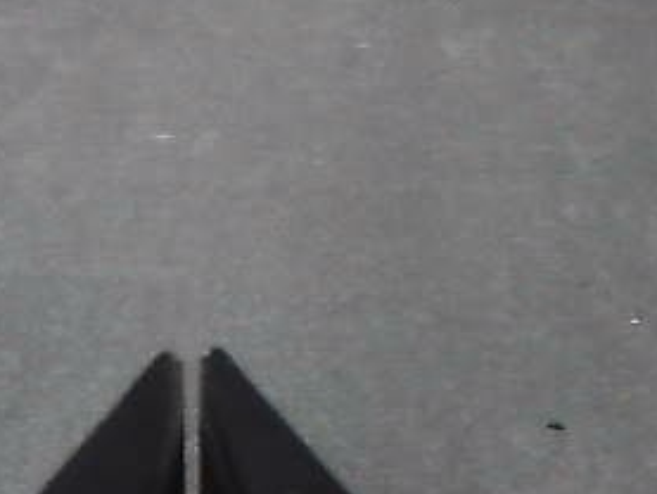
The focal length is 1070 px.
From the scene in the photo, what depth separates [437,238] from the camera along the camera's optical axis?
0.334 metres

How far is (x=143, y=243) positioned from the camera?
12.77 inches

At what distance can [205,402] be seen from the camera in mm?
111

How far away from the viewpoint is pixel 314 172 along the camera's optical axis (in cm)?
35.7

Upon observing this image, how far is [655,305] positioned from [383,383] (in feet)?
0.276

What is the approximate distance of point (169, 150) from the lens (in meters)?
0.363

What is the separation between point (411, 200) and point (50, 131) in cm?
12.7

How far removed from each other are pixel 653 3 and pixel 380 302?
225 mm

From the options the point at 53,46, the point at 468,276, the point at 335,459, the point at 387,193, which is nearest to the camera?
the point at 335,459

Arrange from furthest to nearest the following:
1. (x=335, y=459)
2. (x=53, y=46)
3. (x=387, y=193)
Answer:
(x=53, y=46) → (x=387, y=193) → (x=335, y=459)

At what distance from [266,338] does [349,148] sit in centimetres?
9.6

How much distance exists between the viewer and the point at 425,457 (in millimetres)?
270

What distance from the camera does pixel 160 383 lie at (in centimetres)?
11.2

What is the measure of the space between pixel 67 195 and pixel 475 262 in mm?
129

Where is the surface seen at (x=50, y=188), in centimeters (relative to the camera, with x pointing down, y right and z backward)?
(-1.8, -9.0, -34.3)

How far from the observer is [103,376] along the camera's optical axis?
282mm

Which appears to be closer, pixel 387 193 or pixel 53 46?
pixel 387 193

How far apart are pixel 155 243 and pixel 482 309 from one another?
0.097m

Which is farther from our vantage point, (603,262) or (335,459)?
(603,262)

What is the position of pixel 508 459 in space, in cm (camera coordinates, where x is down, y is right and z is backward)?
(5.0, 4.2, -27.2)

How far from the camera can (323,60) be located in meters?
0.415

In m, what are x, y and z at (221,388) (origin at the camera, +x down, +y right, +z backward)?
(0.015, -0.011, -0.114)

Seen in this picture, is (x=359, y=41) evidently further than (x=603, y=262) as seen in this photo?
Yes
